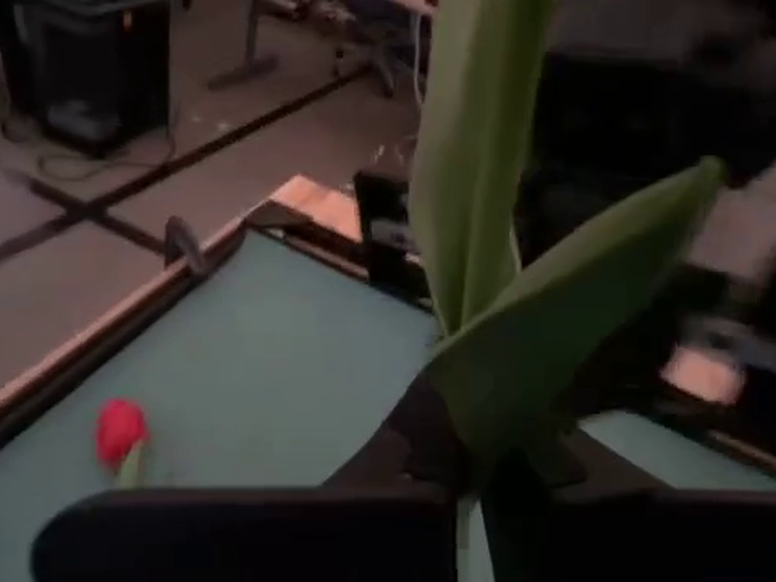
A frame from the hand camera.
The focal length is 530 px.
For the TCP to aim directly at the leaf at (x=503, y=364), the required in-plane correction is 0.2 cm to the right and 2.0 cm up.
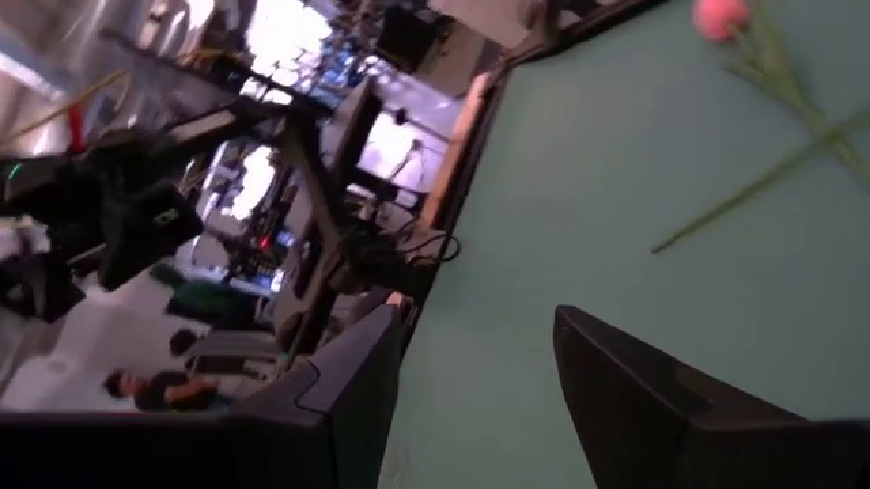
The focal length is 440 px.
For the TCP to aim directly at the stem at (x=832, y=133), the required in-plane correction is 23.2 cm to the right and 2.6 cm up.
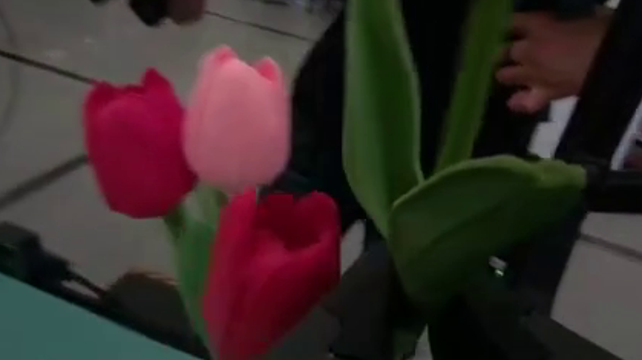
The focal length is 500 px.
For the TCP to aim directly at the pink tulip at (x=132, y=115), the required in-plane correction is 8.3 cm to the left and 2.3 cm up.
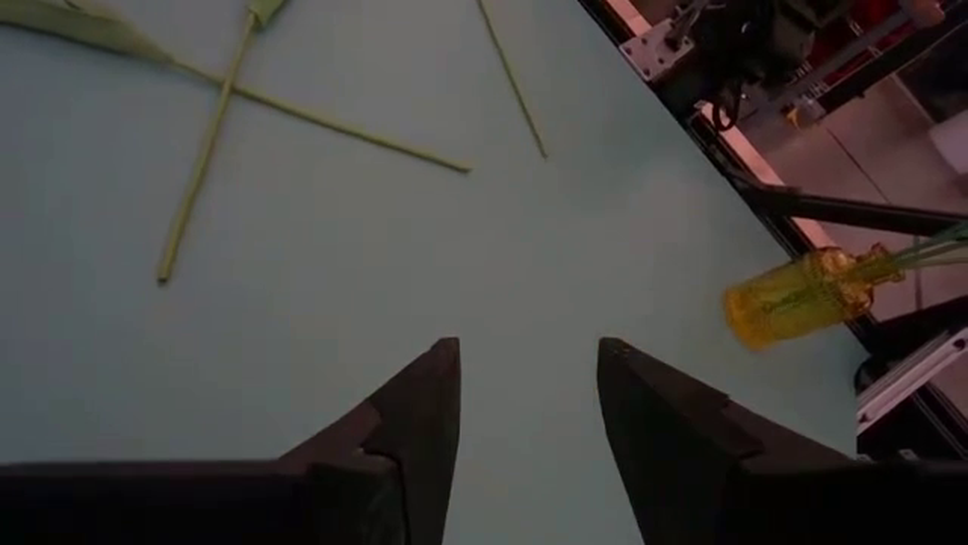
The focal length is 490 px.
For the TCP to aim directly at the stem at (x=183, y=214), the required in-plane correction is 16.4 cm to the left and 0.2 cm up.
